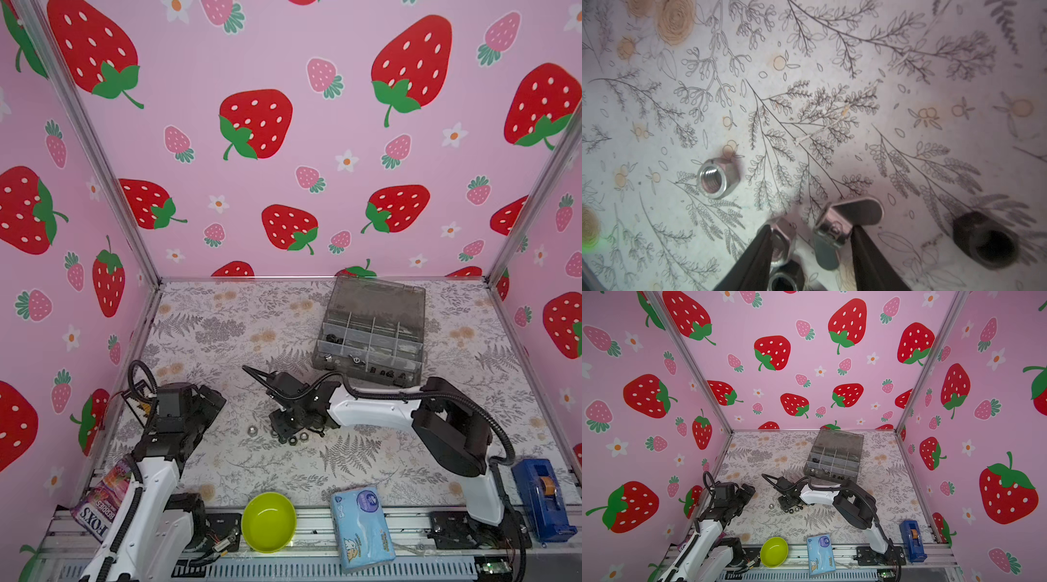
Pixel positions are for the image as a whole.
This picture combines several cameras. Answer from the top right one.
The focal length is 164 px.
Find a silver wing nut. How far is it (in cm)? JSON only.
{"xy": [836, 232], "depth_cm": 9.0}
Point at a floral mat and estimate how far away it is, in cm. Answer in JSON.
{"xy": [833, 64], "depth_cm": 10.3}
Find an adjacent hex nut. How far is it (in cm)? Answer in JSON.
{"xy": [783, 233], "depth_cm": 10.2}
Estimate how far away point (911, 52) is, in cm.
9.3
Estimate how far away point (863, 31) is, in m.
0.098
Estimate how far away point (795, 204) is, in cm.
11.1
